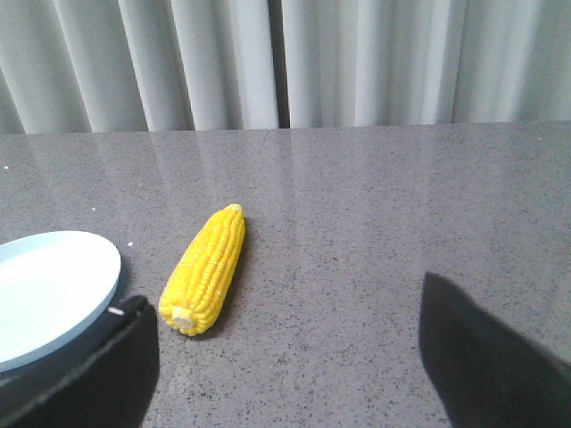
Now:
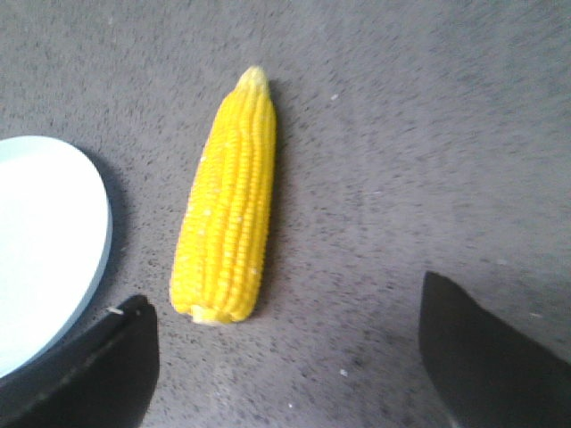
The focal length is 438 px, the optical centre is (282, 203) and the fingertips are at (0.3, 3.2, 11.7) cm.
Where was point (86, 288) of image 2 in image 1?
[89, 312]
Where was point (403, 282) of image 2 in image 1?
[317, 318]
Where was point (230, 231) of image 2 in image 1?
[209, 267]
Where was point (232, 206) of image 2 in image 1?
[212, 256]
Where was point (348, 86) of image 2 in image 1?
[293, 223]
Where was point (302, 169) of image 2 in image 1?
[259, 261]
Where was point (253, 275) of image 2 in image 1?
[219, 295]
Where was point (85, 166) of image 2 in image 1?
[108, 248]
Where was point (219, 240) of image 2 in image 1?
[201, 269]
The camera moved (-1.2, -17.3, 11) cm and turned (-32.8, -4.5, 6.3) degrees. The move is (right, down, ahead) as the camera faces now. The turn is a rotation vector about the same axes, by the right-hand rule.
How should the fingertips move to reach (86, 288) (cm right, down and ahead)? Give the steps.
Match in image 1: (89, 312)
Lens distortion: small
Corrected for the turn = (89, 312) rotated by (32.8, 4.5, -6.3) degrees = (126, 74)
Disparity in y = 74 − 288 = -214 px
Pixels from centre = 74 − 203 = -129 px
Depth = (focal length × move down − pixels from centre × move ahead) ÷ disparity = (438 × (-17.3) − (-129) × 11) ÷ (-214) = (-7577.4 − (-1419)) ÷ (-214) = -6158.4 ÷ (-214) = 28.8 cm
Right of the camera = (x − centre x) × depth ÷ focal length = (86 − 282) × 28.8 ÷ 438 = -12.9 cm
Down from the camera = (y − centre y) × depth ÷ focal length = (288 − 203) × 28.8 ÷ 438 = 5.6 cm
Offset = (right, down, depth) − fingertips = (-12.9, 5.6, 28.8) − (0.3, 3.2, 11.7) = (-13.2, 2.4, 17.1) cm
Is that point where the fingertips would close? no
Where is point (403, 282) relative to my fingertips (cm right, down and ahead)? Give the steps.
Match in image 1: (317, 318)
Lens distortion: small
Corrected for the turn = (317, 318) rotated by (32.8, 4.5, -6.3) degrees = (352, 53)
Disparity in y = 53 − 282 = -229 px
Pixels from centre = 53 − 203 = -150 px
Depth = (focal length × move down − pixels from centre × move ahead) ÷ disparity = (438 × (-17.3) − (-150) × 11) ÷ (-229) = (-7577.4 − (-1650)) ÷ (-229) = -5927.4 ÷ (-229) = 25.9 cm
Right of the camera = (x − centre x) × depth ÷ focal length = (403 − 282) × 25.9 ÷ 438 = 7.2 cm
Down from the camera = (y − centre y) × depth ÷ focal length = (282 − 203) × 25.9 ÷ 438 = 4.7 cm
Offset = (right, down, depth) − fingertips = (7.2, 4.7, 25.9) − (0.3, 3.2, 11.7) = (6.9, 1.5, 14.2) cm
Is that point where the fingertips would close? no
